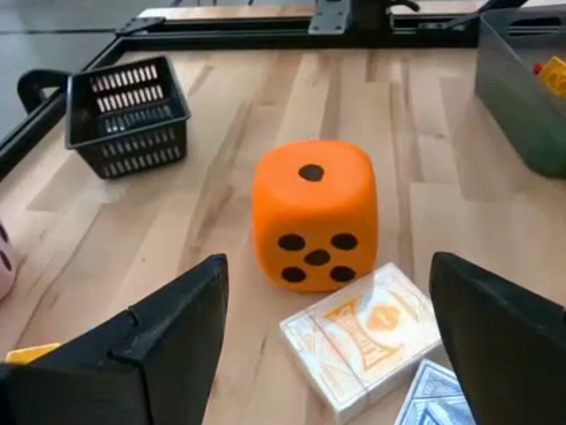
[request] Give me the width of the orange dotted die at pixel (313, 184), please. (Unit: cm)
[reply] 7.8cm
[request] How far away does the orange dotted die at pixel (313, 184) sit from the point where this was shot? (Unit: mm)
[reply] 278mm
